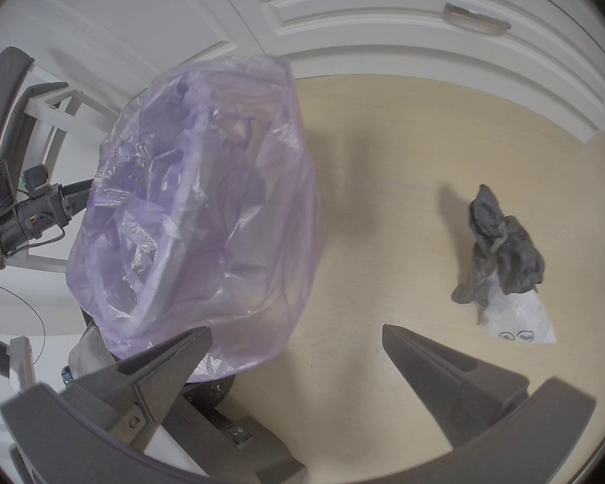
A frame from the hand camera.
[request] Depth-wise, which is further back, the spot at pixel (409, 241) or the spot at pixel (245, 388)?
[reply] spot at pixel (245, 388)
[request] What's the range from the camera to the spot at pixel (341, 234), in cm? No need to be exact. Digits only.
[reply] 29
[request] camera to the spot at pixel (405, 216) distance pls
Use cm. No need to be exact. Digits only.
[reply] 26
